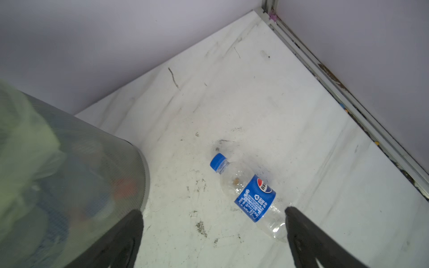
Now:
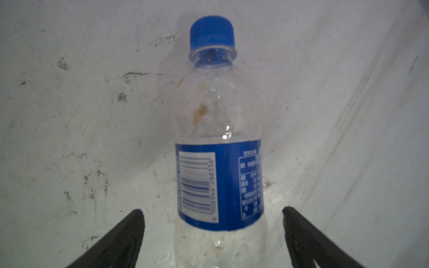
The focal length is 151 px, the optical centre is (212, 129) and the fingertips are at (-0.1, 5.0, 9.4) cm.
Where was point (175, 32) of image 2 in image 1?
[241, 126]
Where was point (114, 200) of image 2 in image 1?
[207, 194]
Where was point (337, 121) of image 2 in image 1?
[318, 172]
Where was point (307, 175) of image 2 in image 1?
[303, 197]
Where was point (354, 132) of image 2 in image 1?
[328, 178]
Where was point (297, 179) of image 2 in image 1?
[298, 199]
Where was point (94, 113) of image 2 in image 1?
[205, 154]
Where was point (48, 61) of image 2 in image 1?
[192, 133]
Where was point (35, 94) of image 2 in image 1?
[184, 144]
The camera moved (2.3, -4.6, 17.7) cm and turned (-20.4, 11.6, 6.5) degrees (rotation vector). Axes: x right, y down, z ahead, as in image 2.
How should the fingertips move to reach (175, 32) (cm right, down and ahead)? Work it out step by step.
Match in image 1: (241, 126)
Lens distortion: small, but non-square pixels can throw off triangulation
Depth by eye ≈ 12.7 cm
Right of the camera ≈ -3.1 cm
Down from the camera ≈ -7.7 cm
Offset = (right, down, depth) − fingertips = (-3.1, -7.7, 12.7) − (-0.1, 5.0, 9.4) = (-3.0, -12.7, 3.3) cm
Would the fingertips close on that exact spot? no
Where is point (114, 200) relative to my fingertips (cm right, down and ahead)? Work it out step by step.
Match in image 1: (207, 194)
Lens distortion: small
Without the rotation = (207, 194) rotated by (20.4, -11.6, -6.5) degrees = (181, 139)
Parallax in x = 181 − 114 = 67 px
Pixels from centre = 181 − 212 = -31 px
Depth = (focal length × move right − pixels from centre × move ahead) ÷ parallax = (151 × 2.3 − (-31) × 17.7) ÷ 67 = (347.3 − (-548.7)) ÷ 67 = 896 ÷ 67 = 13.4 cm
Right of the camera ≈ -8.7 cm
Down from the camera ≈ 5.9 cm
Offset = (right, down, depth) − fingertips = (-8.7, 5.9, 13.4) − (-0.1, 5.0, 9.4) = (-8.6, 0.9, 4.0) cm
Would the fingertips close on that exact spot? no
